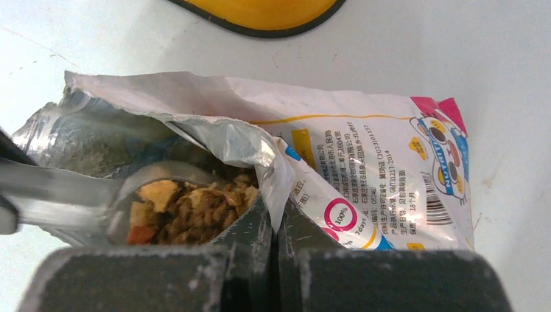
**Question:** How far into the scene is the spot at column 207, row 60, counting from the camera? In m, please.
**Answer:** ~0.342 m.

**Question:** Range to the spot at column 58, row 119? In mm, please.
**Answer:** ~165 mm.

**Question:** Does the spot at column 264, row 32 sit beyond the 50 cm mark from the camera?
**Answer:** Nope.

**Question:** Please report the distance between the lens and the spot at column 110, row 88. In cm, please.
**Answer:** ~15.4 cm.

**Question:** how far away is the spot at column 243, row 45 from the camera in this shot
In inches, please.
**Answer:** ~13.6 in.

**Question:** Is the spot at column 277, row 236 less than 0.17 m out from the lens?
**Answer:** Yep.

